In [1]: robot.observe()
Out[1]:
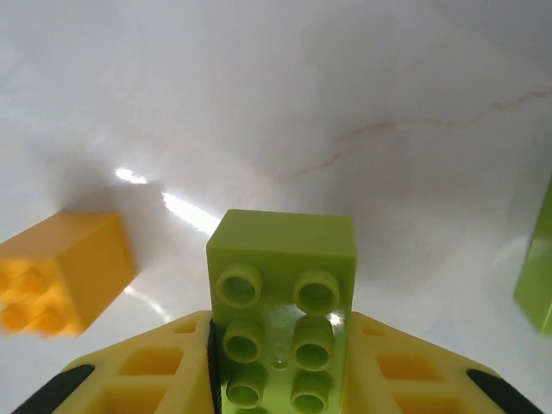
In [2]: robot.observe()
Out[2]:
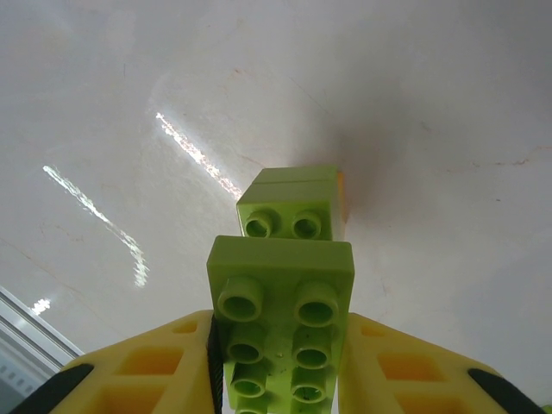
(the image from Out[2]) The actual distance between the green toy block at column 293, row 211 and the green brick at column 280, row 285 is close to 3.4 cm.
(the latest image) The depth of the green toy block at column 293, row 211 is 10.7 cm.
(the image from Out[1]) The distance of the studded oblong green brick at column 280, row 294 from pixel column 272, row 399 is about 3.1 cm.
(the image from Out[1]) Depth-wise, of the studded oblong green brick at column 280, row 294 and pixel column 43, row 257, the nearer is the studded oblong green brick at column 280, row 294.
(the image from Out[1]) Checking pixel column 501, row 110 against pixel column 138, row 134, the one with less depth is pixel column 501, row 110.
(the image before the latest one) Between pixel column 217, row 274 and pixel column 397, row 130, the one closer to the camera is pixel column 217, row 274.
